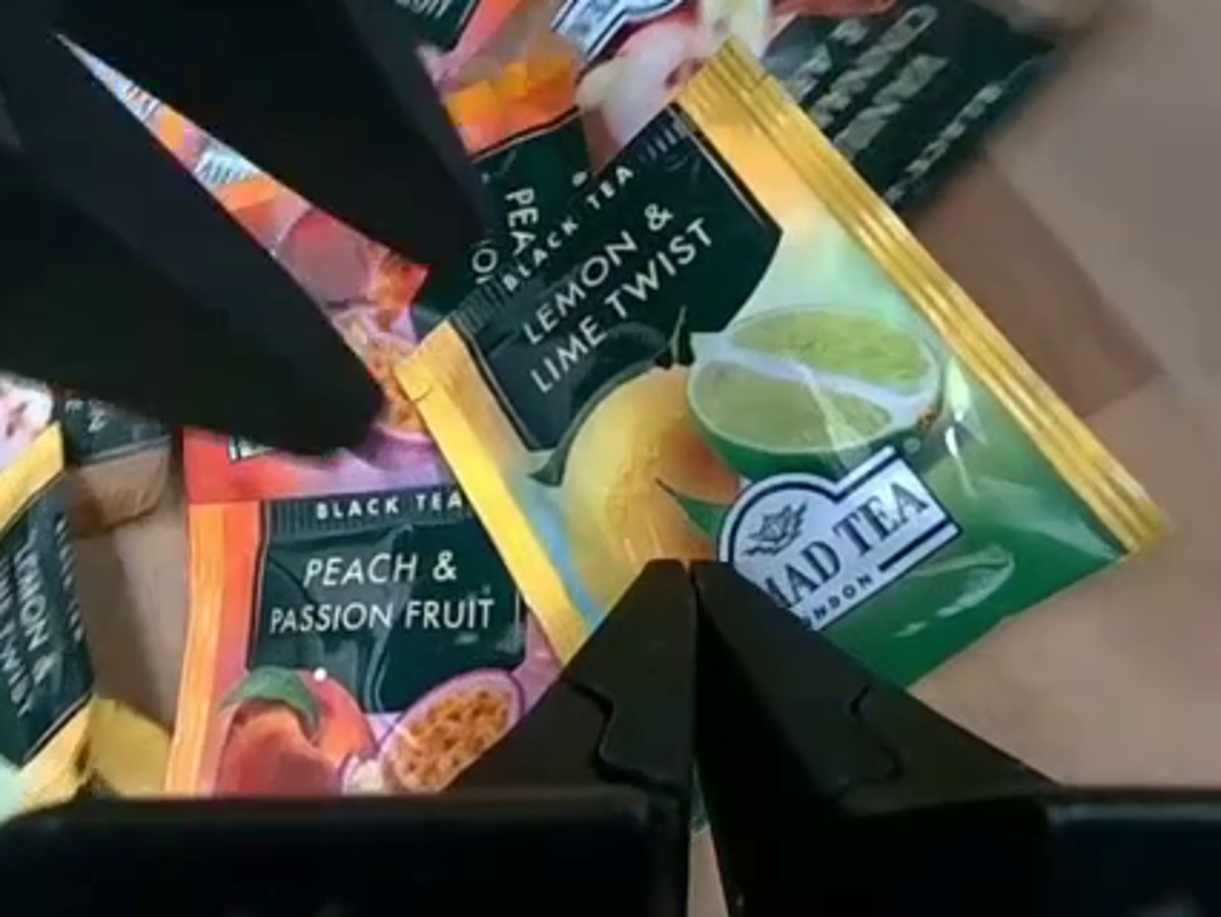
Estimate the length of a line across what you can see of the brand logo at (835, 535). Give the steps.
Real size ~ 1.5 cm
Edge pixels: (791, 477), (877, 592)
Size in pixels = sqrt((877 - 791)**2 + (592 - 477)**2) = 144 px
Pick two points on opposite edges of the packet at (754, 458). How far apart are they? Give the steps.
Real size ~ 6.3 cm
Edge pixels: (553, 640), (949, 284)
Size in pixels = sqrt((949 - 553)**2 + (640 - 284)**2) = 532 px
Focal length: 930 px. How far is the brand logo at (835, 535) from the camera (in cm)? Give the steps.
Depth = focal length * real size / size in pixels = 930 * 1.5 / 144 = 9.7 cm
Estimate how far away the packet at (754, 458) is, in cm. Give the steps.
Depth = focal length * real size / size in pixels = 930 * 6.3 / 532 = 11.0 cm
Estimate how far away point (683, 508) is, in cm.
10.7
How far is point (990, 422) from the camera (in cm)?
9.3
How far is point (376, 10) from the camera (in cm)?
10.1
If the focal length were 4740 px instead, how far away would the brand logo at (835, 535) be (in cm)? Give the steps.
Depth = focal length * real size / size in pixels = 4740 * 1.5 / 144 = 49.4 cm
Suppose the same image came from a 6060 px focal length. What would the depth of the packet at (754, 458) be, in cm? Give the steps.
Depth = focal length * real size / size in pixels = 6060 * 6.3 / 532 = 71.8 cm
